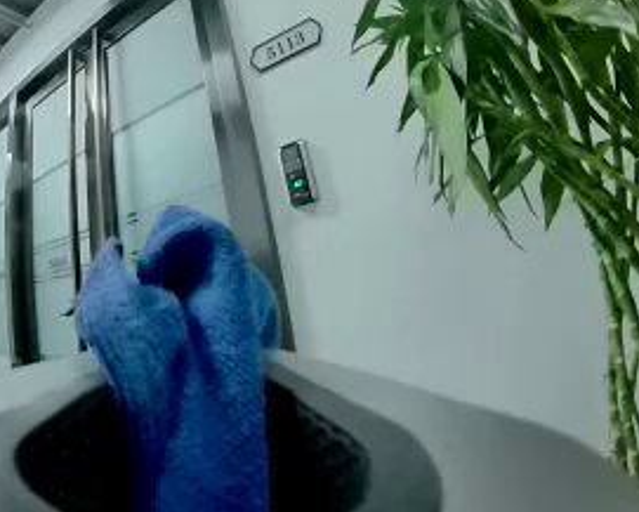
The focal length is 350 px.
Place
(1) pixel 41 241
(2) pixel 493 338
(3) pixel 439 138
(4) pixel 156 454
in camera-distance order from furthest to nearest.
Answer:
(1) pixel 41 241 → (2) pixel 493 338 → (3) pixel 439 138 → (4) pixel 156 454

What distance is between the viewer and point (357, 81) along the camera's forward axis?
3.195ft

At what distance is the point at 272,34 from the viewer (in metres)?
1.052

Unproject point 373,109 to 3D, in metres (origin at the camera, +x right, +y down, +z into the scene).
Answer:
(0.166, -0.397, 0.965)

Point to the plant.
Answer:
(560, 93)

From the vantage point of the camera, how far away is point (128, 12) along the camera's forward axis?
133.3 cm

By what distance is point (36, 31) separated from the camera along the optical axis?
1.628m

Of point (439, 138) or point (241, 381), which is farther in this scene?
point (439, 138)

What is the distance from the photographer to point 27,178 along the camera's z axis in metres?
1.699

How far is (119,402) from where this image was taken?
74 mm

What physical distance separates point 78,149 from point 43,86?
2.610 ft

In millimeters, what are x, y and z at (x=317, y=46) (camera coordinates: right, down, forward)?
(23, -646, 1006)

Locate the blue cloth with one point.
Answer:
(187,456)

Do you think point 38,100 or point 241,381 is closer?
point 241,381

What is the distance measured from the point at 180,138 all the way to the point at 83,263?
0.775 m

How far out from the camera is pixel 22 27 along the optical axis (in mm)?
1710

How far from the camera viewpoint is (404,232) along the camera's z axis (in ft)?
3.160

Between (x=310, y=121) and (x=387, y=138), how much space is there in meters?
0.239

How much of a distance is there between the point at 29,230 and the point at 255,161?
5.464ft
